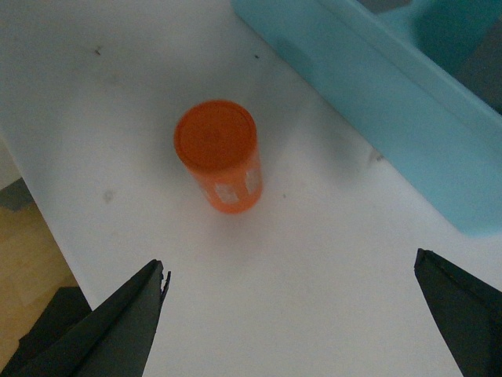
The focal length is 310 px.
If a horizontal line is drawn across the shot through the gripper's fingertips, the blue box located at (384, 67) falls above it.
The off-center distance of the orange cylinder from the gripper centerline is 2.8 centimetres left.
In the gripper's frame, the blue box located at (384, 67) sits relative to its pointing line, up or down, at 4.3 centimetres up.
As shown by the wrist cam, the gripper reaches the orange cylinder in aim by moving up.
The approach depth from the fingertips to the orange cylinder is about 8.8 centimetres.
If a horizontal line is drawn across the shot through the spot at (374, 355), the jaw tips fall above it.
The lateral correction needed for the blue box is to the right.
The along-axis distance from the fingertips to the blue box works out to 11.1 centimetres.
